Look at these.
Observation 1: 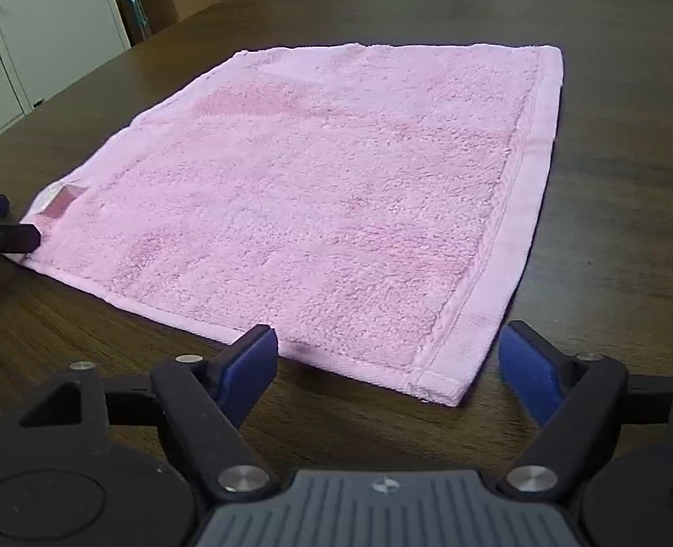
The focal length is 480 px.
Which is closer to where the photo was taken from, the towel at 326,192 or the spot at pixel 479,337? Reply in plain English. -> That would be the spot at pixel 479,337.
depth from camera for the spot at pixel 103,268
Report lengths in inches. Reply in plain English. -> It's about 9.2 in away.
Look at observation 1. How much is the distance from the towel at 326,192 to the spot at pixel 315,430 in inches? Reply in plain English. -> 4.9 in
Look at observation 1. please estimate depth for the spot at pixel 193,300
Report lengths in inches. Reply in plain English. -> Maybe 7.9 in.
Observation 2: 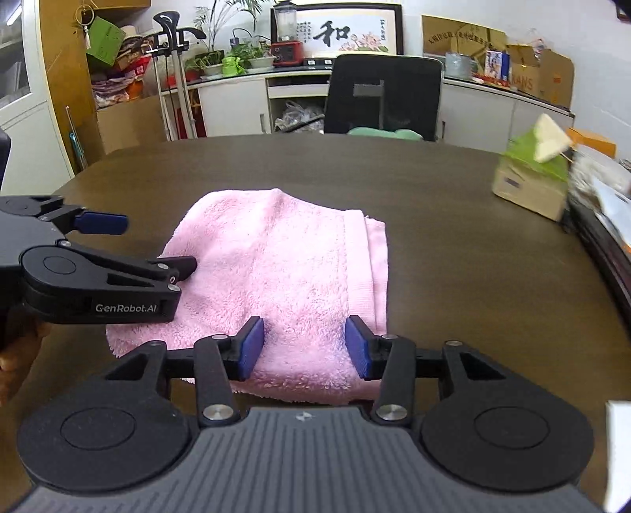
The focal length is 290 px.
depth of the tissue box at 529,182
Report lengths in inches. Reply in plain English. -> It's roughly 9.5 in from the lens.
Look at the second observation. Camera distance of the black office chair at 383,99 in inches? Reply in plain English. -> Roughly 34.0 in from the viewpoint.
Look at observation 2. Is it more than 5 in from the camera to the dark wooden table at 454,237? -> yes
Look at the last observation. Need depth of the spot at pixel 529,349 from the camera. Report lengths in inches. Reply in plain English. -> About 4.9 in.
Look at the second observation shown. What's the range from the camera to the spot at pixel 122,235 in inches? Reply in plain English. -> 9.5 in, roughly.
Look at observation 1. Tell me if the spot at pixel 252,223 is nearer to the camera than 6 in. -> no
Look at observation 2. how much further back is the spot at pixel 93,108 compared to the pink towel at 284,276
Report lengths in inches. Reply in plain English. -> About 43.3 in further away.
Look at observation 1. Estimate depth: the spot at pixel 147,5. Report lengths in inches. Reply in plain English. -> I'd estimate 58.5 in.
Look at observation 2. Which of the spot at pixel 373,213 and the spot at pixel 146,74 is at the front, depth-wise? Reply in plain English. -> That's the spot at pixel 373,213.
